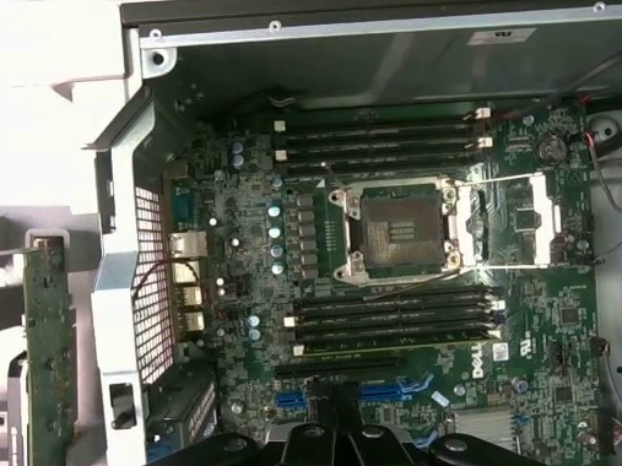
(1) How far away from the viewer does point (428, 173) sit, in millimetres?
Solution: 353 mm
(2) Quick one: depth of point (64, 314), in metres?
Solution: 0.326 m
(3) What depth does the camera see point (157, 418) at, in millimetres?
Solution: 241 mm
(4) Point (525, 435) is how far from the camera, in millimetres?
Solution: 353 mm
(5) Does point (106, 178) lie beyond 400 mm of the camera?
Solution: No
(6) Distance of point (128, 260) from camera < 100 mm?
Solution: No
